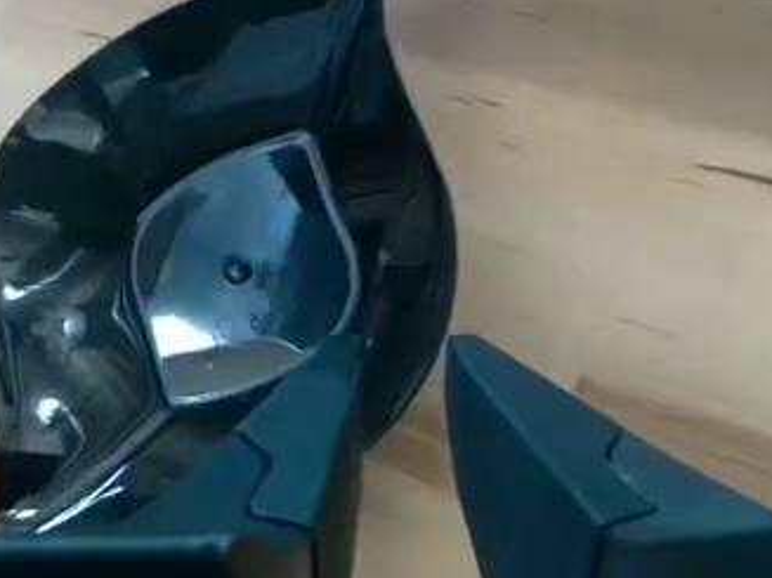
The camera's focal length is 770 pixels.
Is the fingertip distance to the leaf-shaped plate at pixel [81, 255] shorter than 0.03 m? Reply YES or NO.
NO.
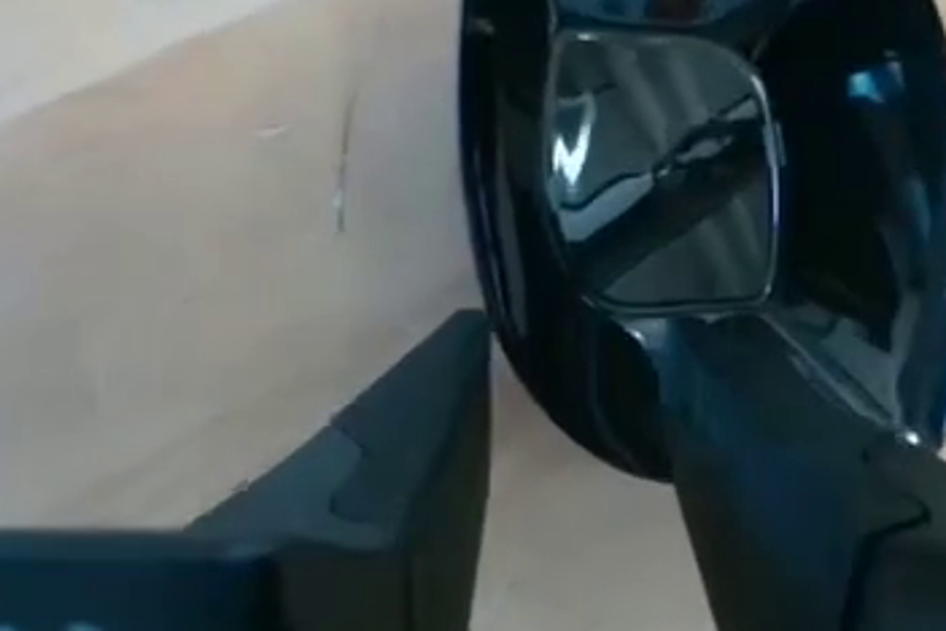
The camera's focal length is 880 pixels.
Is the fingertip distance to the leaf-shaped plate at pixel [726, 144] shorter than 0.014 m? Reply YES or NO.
NO.
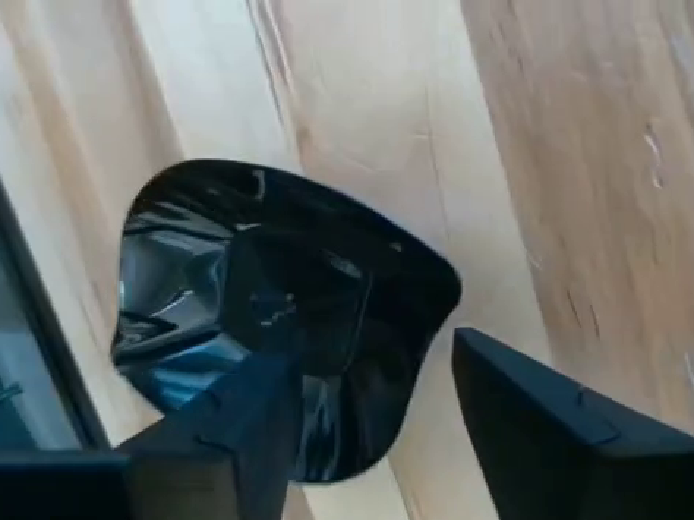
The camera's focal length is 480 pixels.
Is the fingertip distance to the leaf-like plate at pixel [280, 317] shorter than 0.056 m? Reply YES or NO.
YES.
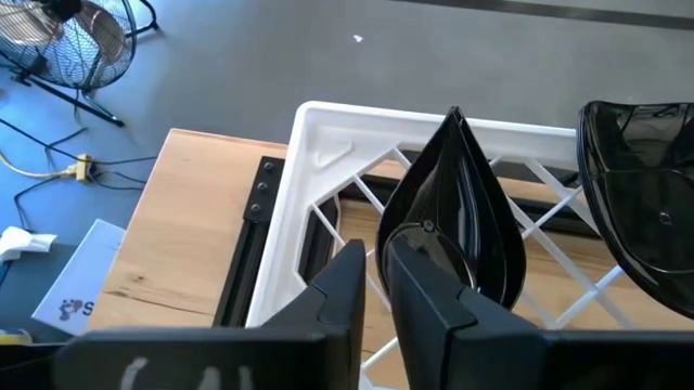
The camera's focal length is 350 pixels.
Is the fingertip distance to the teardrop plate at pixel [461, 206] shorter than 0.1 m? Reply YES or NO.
YES.
